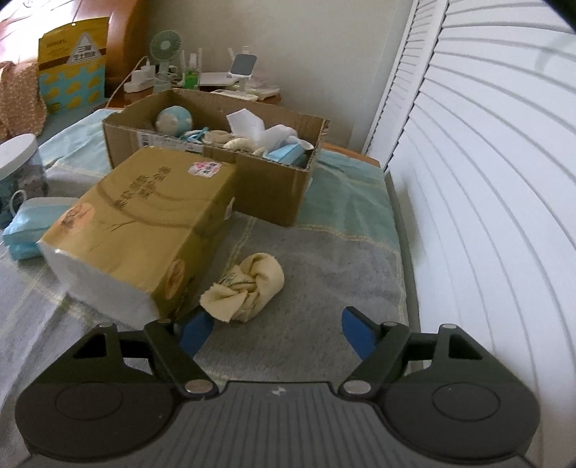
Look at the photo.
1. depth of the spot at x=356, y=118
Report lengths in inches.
32.9 inches
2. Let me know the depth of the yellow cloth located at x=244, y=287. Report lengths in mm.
168 millimetres
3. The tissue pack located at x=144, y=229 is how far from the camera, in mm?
139 millimetres
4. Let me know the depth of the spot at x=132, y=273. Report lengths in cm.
12.0 centimetres
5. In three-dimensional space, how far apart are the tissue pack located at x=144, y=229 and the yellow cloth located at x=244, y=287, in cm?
7.2 centimetres
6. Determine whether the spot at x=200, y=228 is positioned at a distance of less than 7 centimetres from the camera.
No
